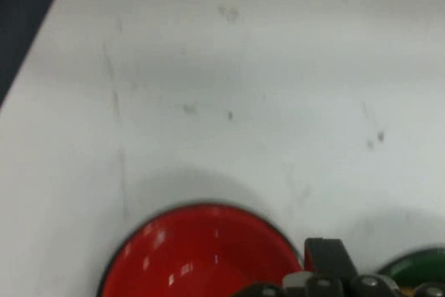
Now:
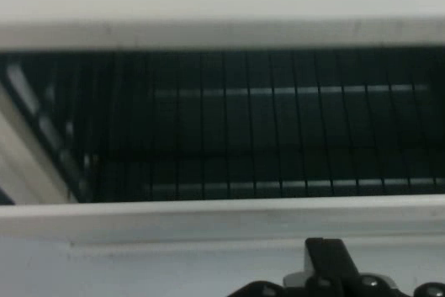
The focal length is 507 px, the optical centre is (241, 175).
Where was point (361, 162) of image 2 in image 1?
out of view
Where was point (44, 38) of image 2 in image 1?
out of view
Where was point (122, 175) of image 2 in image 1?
out of view
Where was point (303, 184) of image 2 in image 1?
out of view
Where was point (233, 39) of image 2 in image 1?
out of view
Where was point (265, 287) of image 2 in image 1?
on the gripper
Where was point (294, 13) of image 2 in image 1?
out of view
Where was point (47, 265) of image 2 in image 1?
out of view
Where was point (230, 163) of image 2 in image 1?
out of view
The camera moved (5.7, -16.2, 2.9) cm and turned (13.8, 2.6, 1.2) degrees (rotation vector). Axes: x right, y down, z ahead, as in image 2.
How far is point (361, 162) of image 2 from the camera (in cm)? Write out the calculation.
In image 1: out of view, so can't triangulate
Depth ≈ 47.4 cm
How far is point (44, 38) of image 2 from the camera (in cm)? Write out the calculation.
In image 1: out of view, so can't triangulate
Depth ≈ 20.1 cm
